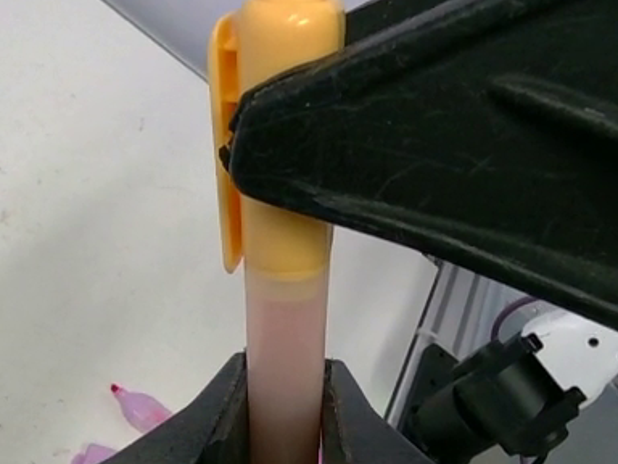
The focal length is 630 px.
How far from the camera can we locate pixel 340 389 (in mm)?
115

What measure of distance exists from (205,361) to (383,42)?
1.398 feet

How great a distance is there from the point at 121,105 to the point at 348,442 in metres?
0.573

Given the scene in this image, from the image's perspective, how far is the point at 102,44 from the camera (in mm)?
653

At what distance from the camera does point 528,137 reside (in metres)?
0.083

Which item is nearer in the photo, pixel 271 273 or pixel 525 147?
pixel 525 147

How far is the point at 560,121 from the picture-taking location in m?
0.082

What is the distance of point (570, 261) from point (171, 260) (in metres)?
0.463

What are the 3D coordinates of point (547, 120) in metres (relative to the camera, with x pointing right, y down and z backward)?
(0.031, -0.014, -0.082)

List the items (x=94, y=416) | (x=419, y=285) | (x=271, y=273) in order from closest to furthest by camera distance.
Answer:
(x=271, y=273) → (x=94, y=416) → (x=419, y=285)

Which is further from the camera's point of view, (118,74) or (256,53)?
(118,74)

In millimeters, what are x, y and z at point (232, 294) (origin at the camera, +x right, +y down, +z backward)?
(-65, 53, -536)

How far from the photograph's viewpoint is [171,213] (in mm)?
559

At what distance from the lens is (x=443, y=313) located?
66.8 cm

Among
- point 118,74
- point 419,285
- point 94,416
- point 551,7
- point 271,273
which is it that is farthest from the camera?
point 419,285

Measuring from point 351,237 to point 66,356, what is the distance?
336 millimetres

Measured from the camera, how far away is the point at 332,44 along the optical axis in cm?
9.3

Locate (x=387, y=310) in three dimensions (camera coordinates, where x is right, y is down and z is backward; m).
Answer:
(0.079, 0.079, -0.631)

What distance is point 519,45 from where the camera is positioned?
0.261ft

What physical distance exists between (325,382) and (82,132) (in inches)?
19.64

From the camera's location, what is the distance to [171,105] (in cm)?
65.1

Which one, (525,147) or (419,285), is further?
(419,285)

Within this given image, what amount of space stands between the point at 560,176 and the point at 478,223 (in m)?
0.012
